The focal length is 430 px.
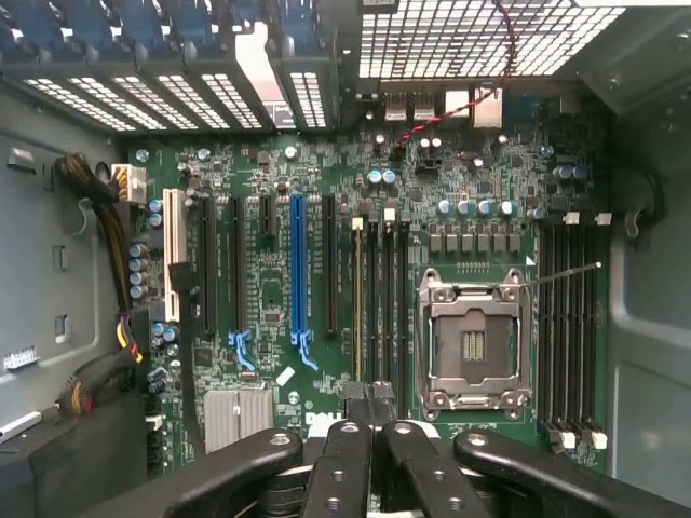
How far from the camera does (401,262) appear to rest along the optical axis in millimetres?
279

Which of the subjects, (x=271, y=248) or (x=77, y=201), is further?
(x=271, y=248)

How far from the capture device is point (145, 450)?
26.7 centimetres

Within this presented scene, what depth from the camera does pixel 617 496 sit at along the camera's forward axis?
80 mm

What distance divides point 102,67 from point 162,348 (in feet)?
0.589

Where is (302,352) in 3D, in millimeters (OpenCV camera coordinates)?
(-26, 56, 272)

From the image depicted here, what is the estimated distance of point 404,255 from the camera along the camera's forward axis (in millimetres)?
280

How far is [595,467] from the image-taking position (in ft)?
0.942

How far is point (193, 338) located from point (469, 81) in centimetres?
23.9

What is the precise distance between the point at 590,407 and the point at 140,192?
13.01 inches

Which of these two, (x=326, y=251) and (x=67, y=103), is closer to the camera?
(x=67, y=103)

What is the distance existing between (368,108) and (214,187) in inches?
4.51

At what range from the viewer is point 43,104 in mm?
215

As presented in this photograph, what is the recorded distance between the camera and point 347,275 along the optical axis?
0.935 feet

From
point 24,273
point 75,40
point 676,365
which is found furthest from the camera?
point 676,365

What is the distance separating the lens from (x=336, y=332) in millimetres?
286

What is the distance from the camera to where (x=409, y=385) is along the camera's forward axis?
11.28 inches

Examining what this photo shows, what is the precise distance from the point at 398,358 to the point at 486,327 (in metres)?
0.062

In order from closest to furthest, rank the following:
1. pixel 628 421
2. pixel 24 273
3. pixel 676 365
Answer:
pixel 24 273
pixel 676 365
pixel 628 421

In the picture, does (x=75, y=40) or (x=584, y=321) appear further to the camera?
(x=584, y=321)

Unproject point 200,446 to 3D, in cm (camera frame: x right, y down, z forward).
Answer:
(-9.7, 12.3, 28.6)

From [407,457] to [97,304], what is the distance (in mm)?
238

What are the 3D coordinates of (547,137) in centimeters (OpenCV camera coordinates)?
(13.6, -8.5, 28.1)
